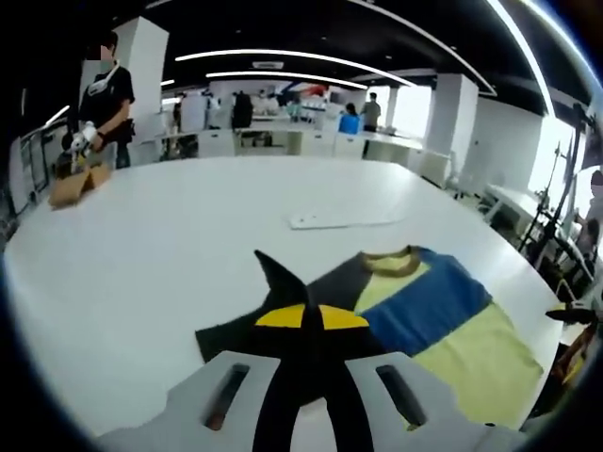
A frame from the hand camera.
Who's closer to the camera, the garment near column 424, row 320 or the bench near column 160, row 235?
I'd say the garment.
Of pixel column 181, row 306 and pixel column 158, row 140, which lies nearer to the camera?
Pixel column 181, row 306 is nearer.
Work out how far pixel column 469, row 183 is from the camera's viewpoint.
It's roughly 2701 millimeters from the lens.
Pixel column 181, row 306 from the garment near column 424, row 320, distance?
The distance is about 350 millimeters.
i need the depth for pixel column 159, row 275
I'd say 252 millimeters.
